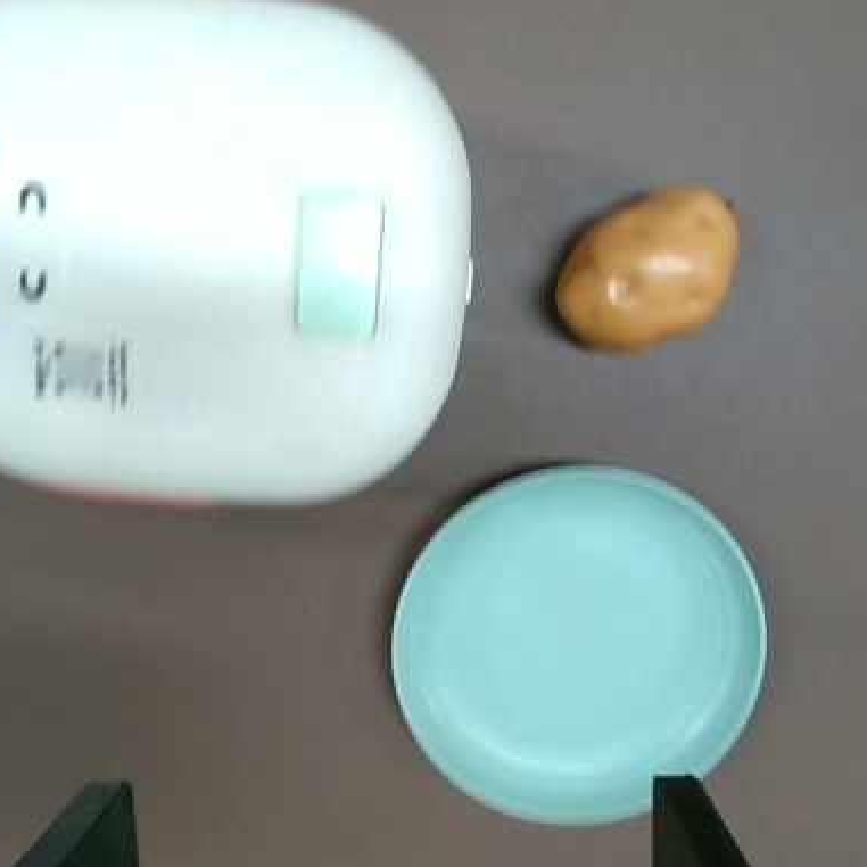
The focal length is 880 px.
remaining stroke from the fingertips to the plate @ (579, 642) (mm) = 316
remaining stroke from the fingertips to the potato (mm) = 259
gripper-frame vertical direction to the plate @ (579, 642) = down
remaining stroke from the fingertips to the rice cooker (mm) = 124
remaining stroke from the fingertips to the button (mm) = 125
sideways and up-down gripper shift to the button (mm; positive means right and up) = [-28, +100]
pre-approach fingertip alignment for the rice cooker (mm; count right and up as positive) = [-76, +107]
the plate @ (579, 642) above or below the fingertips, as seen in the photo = above
